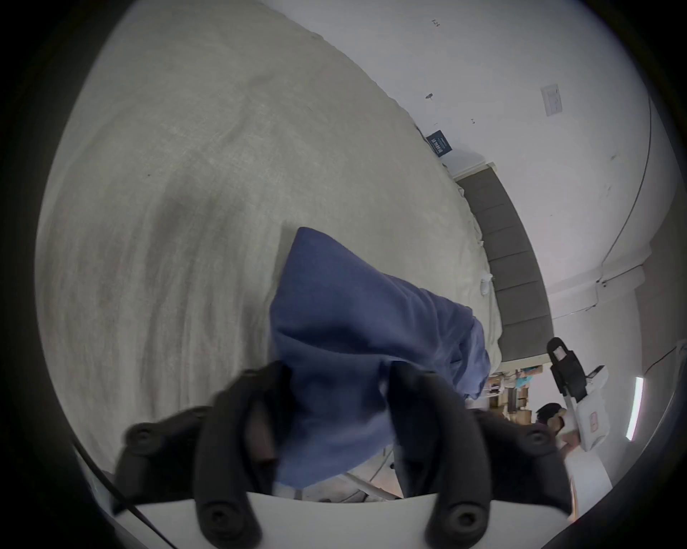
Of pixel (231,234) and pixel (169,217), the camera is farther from pixel (231,234).
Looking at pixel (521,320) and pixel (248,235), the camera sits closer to pixel (248,235).
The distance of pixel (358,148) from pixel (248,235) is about 20.1 centimeters.
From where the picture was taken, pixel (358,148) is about 22.9 centimeters away.
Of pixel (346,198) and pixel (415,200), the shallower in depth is pixel (346,198).
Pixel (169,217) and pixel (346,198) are 14.7 centimeters apart.
